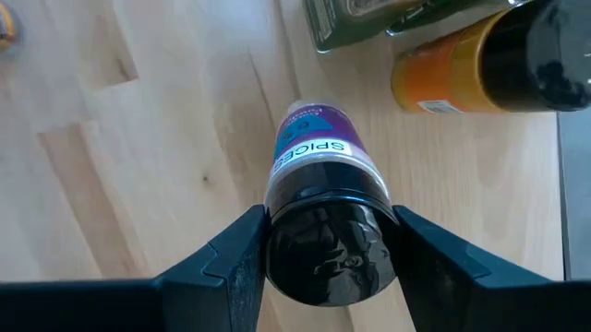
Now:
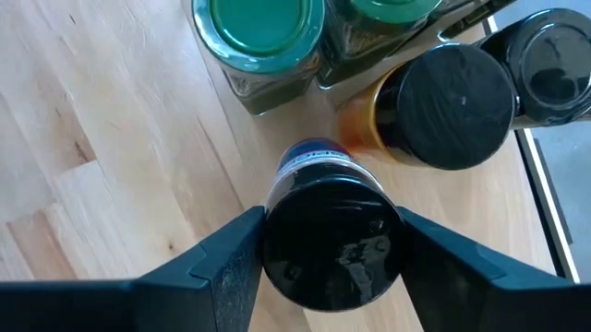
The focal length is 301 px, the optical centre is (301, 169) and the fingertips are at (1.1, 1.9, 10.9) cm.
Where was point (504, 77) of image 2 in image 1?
out of view
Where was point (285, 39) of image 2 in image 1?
out of view
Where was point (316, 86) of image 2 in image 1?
[384, 30]
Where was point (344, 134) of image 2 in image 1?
[408, 82]
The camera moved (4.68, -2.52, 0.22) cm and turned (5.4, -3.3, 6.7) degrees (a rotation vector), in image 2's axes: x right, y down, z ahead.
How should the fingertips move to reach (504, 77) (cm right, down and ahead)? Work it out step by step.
In image 1: out of view, so can't triangulate
Estimated depth ≈ 10.4 cm
Right of the camera = (x - centre x) × depth / focal length = (504 - 301) × 10.4 / 301 = 7.0 cm
Down from the camera = (y - centre y) × depth / focal length = (77 - 169) × 10.4 / 301 = -3.2 cm
From the fingertips = (right, down, depth) - fingertips = (7.0, -3.2, 10.4) - (1.1, 1.9, 10.9) = (5.9, -5.1, -0.5) cm
Is that point where the fingertips would close? no
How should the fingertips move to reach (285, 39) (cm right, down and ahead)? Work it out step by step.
In image 1: out of view, so can't triangulate
Estimated depth ≈ 10.0 cm
Right of the camera = (x - centre x) × depth / focal length = (285 - 301) × 10.0 / 301 = -0.5 cm
Down from the camera = (y - centre y) × depth / focal length = (39 - 169) × 10.0 / 301 = -4.3 cm
From the fingertips = (right, down, depth) - fingertips = (-0.5, -4.3, 10.0) - (1.1, 1.9, 10.9) = (-1.6, -6.2, -0.9) cm
Is that point where the fingertips would close? no
